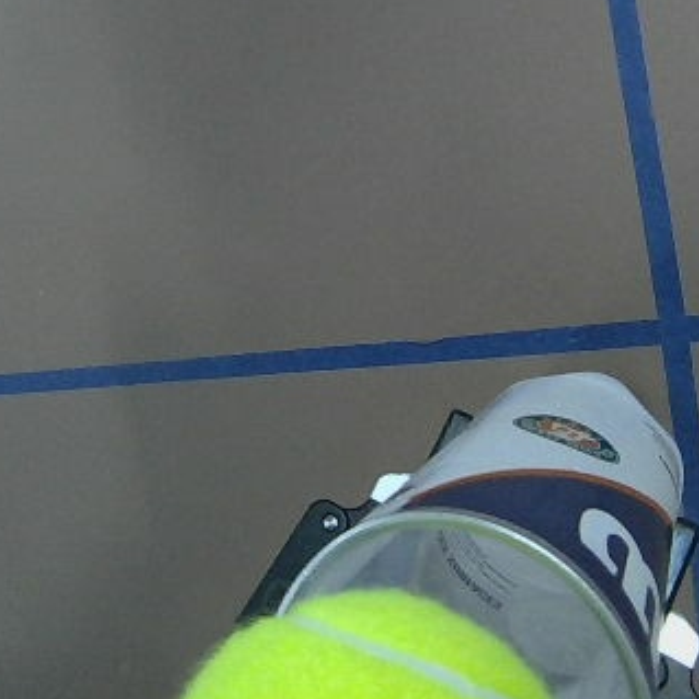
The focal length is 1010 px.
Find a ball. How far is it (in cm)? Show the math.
Pixel: (364, 671)
Opposite edges: (200, 671), (533, 671)
Size in the image = 533 − 200 = 333 px
Actual size ≈ 5.0 cm
Distance = focal length × actual size / size in the image = 1010 × 5.0 / 333 = 15.2 cm
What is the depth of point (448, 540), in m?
0.210
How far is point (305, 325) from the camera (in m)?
0.438
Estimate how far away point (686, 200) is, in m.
0.382
